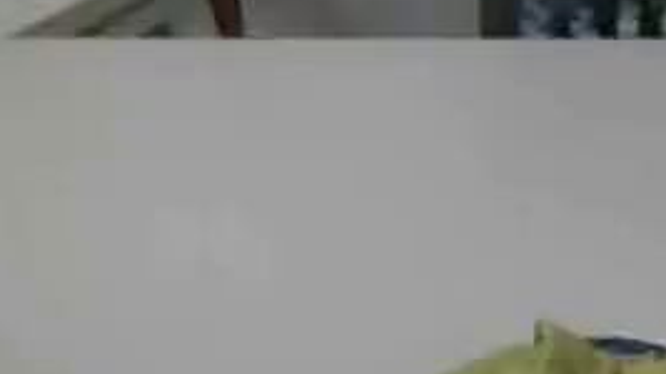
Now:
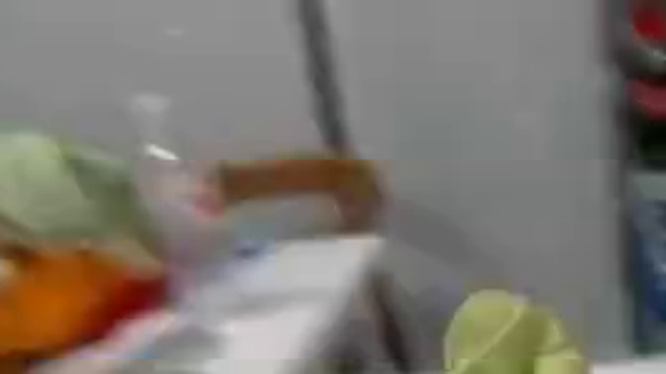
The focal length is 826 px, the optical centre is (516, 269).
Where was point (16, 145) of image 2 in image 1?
out of view
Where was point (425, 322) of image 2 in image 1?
hidden
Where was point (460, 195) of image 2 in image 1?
out of view
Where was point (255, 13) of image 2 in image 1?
out of view
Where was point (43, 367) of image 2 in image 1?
out of view
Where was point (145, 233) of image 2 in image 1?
out of view
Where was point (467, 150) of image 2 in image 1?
out of view
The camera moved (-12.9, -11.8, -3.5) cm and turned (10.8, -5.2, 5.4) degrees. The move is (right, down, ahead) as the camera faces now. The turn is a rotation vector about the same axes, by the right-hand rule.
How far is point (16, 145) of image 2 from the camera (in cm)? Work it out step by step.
In image 1: out of view, so can't triangulate
Estimated depth: about 83.7 cm
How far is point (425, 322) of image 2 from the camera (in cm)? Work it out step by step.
In image 1: hidden, so can't triangulate
Estimated depth: about 211.8 cm
